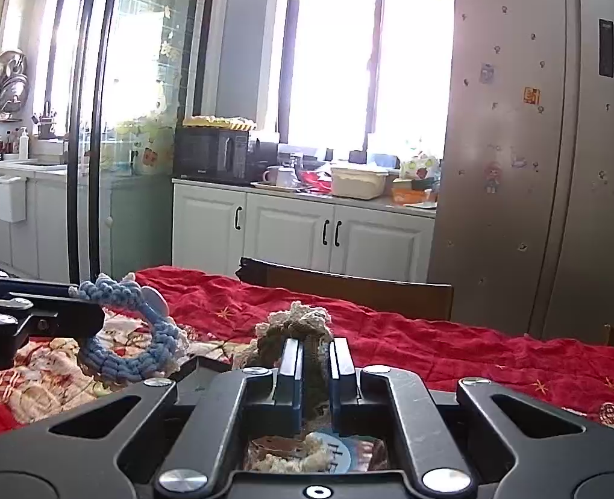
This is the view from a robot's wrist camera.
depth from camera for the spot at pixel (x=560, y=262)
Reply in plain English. The depth is 4.4 feet.
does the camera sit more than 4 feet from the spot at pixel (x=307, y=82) yes
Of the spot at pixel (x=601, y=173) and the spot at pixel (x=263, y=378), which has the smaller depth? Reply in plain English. the spot at pixel (x=263, y=378)
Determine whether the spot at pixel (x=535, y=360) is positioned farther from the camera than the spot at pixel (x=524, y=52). no
